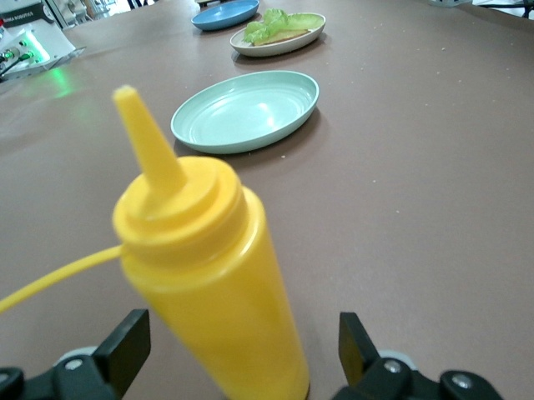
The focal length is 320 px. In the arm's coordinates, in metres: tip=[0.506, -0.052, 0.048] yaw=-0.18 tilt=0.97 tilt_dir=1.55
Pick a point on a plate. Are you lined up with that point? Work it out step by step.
Plate: pixel (247, 112)
Where the gripper would land if lowered vertically: (271, 361)
Gap right in the image ≈ -0.027 m
Gap up in the image ≈ 0.335 m
Image right, in the arm's axes = (cos(yaw), sin(yaw)) = (cos(-0.18), sin(-0.18)) = (0.984, -0.179)
Image up, in the arm's axes = (-sin(yaw), cos(yaw)) = (0.179, 0.984)
Move = gap right * image right + gap up * image up = -0.027 * (0.984, -0.179) + 0.335 * (0.179, 0.984) = (0.033, 0.334) m
New position = tip + move = (0.506, -0.052) + (0.033, 0.334) = (0.539, 0.282) m
Length of the move = sqrt(0.033^2 + 0.334^2) = 0.336 m
Lined up (within 0.02 m)? 0.336 >= 0.02, so no
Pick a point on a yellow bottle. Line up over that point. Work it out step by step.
Yellow bottle: pixel (198, 257)
Where the gripper would land if lowered vertically: (271, 361)
Gap right in the image ≈ 0.011 m (measured in the arm's xy plane; from this camera angle, the point appears left of the landing spot)
Gap up in the image ≈ -0.029 m (measured in the arm's xy plane; from this camera angle, the point appears above the landing spot)
Image right, in the arm's axes = (cos(yaw), sin(yaw)) = (cos(-0.18), sin(-0.18)) = (0.984, -0.179)
Image up, in the arm's axes = (-sin(yaw), cos(yaw)) = (0.179, 0.984)
Move = gap right * image right + gap up * image up = 0.011 * (0.984, -0.179) + (-0.029) * (0.179, 0.984) = (0.006, -0.031) m
New position = tip + move = (0.506, -0.052) + (0.006, -0.031) = (0.512, -0.083) m
Length of the move = sqrt(0.006^2 + (-0.031)^2) = 0.032 m
Already lined up (within 0.02 m)? 0.032 >= 0.02, so no
